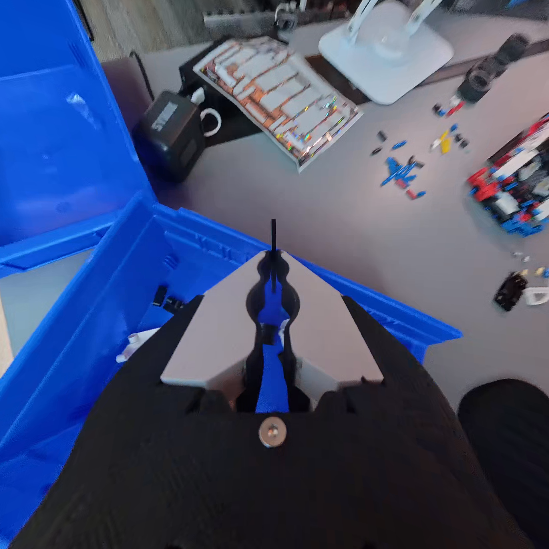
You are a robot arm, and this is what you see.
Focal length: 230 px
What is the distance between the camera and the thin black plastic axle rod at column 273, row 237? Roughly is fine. 0.15 m
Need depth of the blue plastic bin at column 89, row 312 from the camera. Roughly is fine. 0.17 m
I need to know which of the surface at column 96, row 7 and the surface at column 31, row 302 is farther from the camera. The surface at column 96, row 7
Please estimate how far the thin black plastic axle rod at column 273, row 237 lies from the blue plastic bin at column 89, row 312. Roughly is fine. 0.15 m
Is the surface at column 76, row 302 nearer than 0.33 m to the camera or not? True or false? True
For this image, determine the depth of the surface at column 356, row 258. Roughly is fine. 0.30 m
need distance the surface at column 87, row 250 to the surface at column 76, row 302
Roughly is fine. 0.13 m
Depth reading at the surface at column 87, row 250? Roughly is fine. 0.26 m
